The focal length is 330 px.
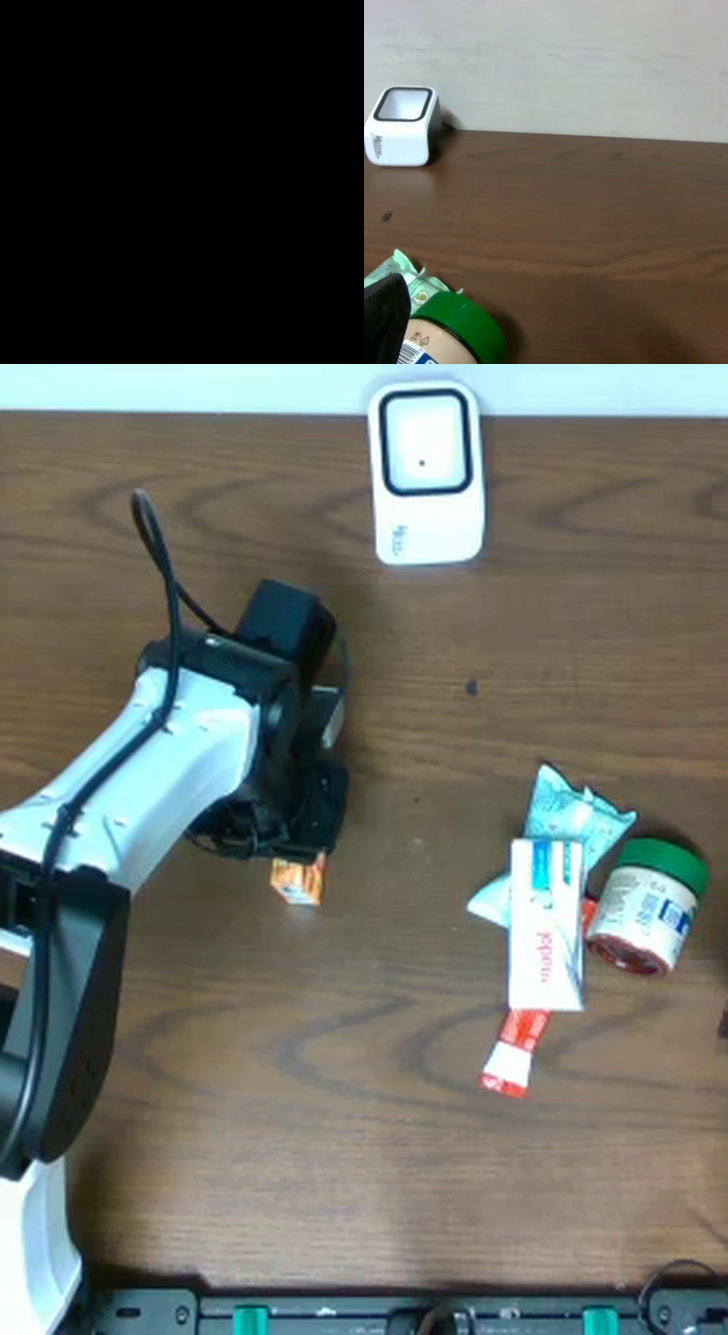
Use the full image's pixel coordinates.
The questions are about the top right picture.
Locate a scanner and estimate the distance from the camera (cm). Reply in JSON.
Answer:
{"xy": [403, 125], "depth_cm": 47.3}

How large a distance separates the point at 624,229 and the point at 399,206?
276 millimetres

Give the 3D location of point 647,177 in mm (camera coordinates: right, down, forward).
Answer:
(155, -7, 490)

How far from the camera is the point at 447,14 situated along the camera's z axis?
533 mm

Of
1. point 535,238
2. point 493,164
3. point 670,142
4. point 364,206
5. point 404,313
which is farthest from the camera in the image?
point 670,142

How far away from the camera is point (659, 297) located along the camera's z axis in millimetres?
299

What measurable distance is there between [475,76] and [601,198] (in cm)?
31.7

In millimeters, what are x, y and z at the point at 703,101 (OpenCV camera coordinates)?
(285, -146, 573)

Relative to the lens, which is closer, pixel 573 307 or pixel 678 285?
pixel 573 307

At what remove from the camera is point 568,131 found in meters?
0.62

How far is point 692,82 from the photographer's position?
0.56 m

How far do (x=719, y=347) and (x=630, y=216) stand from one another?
17.9 cm

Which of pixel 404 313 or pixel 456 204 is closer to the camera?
pixel 404 313

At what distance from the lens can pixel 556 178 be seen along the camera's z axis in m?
0.48

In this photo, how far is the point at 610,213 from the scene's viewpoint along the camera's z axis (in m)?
0.41

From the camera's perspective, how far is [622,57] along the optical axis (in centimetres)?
54.5

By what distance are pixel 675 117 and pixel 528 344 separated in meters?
0.49

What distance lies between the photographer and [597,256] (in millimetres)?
346
